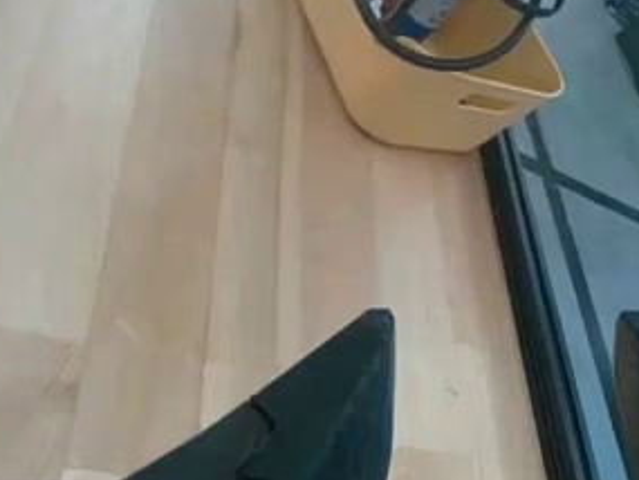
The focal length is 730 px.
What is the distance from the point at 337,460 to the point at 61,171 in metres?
0.276

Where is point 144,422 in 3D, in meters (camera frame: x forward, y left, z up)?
(0.279, 0.063, -0.067)

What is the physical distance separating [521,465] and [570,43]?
2877mm

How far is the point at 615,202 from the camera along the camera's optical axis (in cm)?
233.4

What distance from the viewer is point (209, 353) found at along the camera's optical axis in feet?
1.015

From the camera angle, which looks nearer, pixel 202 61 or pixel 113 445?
pixel 113 445

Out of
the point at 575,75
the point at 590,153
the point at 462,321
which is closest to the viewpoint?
the point at 462,321

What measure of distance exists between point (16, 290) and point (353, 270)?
0.158 meters

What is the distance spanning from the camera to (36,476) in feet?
0.827

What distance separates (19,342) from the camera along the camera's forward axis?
274 mm

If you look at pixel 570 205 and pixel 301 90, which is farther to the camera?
pixel 570 205

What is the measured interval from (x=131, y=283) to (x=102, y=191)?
0.148 ft

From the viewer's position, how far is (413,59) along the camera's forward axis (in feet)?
1.272

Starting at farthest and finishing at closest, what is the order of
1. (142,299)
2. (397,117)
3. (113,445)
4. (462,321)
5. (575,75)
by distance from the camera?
(575,75) → (397,117) → (462,321) → (142,299) → (113,445)

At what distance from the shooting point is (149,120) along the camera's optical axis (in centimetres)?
36.3

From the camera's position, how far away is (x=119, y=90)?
0.364 m

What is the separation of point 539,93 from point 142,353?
0.276m

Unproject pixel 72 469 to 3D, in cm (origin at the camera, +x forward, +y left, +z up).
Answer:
(25.8, 8.1, -7.7)

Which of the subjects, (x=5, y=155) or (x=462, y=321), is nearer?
(x=5, y=155)

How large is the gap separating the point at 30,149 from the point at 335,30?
196 millimetres

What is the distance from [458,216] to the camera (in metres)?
0.452

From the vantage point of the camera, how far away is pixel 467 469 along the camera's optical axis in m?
0.343

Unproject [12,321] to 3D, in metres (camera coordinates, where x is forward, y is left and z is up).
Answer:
(0.277, 0.107, -0.029)
